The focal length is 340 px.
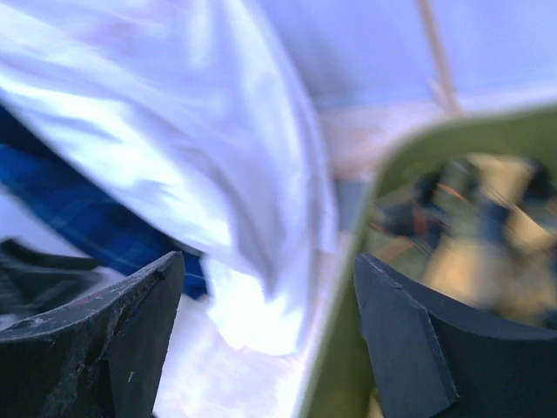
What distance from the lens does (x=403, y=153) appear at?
1.220 ft

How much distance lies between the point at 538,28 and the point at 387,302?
2.026 ft

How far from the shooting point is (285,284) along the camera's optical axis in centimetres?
53.3

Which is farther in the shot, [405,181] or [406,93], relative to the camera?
[406,93]

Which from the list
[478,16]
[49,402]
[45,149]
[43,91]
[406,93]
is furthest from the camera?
[406,93]

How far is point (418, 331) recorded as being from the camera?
84mm

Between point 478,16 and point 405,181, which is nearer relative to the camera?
point 405,181

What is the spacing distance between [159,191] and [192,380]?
300 millimetres

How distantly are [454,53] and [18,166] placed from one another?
701 mm

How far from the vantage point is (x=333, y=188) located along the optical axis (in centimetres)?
61.2

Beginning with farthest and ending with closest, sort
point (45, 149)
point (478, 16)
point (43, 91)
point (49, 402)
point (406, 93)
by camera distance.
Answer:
point (406, 93) > point (478, 16) > point (45, 149) > point (43, 91) > point (49, 402)

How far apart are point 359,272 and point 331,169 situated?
0.521m

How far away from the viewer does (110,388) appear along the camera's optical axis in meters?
0.081

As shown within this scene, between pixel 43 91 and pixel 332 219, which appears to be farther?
pixel 332 219

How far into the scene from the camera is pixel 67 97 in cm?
37.4

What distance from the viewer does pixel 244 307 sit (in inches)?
21.12

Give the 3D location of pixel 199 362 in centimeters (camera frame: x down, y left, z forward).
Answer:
(23.7, 12.4, 53.3)

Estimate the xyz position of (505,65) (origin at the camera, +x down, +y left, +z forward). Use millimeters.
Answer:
(-245, -380, 564)

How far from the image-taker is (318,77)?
803 millimetres

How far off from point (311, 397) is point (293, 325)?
0.230 metres

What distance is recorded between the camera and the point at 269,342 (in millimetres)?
487

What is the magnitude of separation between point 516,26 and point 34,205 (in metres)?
0.742

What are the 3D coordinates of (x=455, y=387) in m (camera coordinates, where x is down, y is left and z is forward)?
(0.035, -0.036, 0.068)
